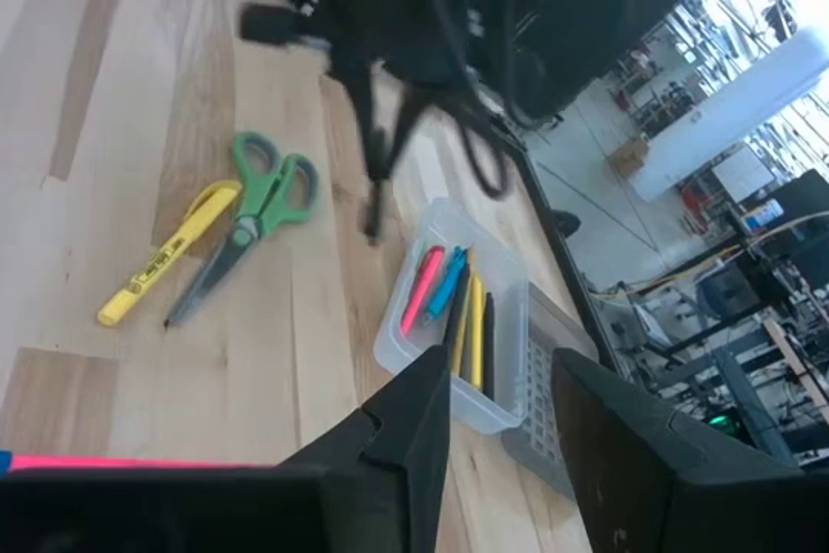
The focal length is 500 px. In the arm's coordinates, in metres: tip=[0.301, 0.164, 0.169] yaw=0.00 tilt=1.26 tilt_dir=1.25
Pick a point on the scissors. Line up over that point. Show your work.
Scissors: at (264, 212)
Going straight down, the gripper lands at: (156, 550)
Error right in the image ≈ -0.012 m, after correcting for the viewing angle (in raw pixels, the point is right of the landing spot)
Error up in the image ≈ 0.213 m
Image right, in the arm's axes = (cos(yaw), sin(yaw)) = (cos(0.00), sin(0.00)) = (1.000, 0.000)
Image up, in the arm's axes = (-sin(yaw), cos(yaw)) = (0.000, 1.000)
Move = error right × image right + error up × image up = -0.012 × (1.000, 0.000) + 0.213 × (0.000, 1.000) = (-0.012, 0.213) m
Goal = tip + move = (0.301, 0.164) + (-0.012, 0.213) = (0.289, 0.377) m
Length of the move = √((-0.012)² + 0.213²) = 0.213 m
Lined up before moving (within 0.02 m)? 0.213 ≥ 0.02, so no
